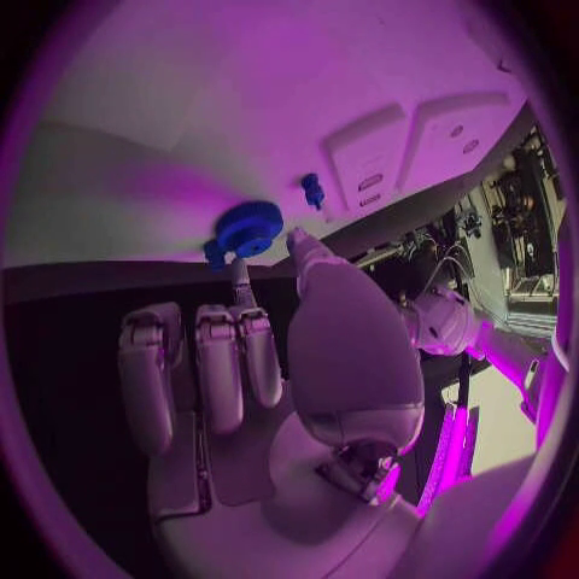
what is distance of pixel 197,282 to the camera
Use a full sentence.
From where the picture was taken, pixel 197,282 is about 273 millimetres away.
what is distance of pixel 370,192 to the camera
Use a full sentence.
From where the picture was taken, pixel 370,192 is about 138 millimetres away.
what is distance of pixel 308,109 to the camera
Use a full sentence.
From where the picture was taken, pixel 308,109 is about 57 millimetres away.
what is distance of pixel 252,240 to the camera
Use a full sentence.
From where the picture was taken, pixel 252,240 is about 128 millimetres away.
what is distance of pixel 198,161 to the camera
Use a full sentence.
From where the picture was taken, pixel 198,161 is about 65 millimetres away.
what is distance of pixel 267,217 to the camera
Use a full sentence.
From where the picture was taken, pixel 267,217 is about 121 millimetres away.
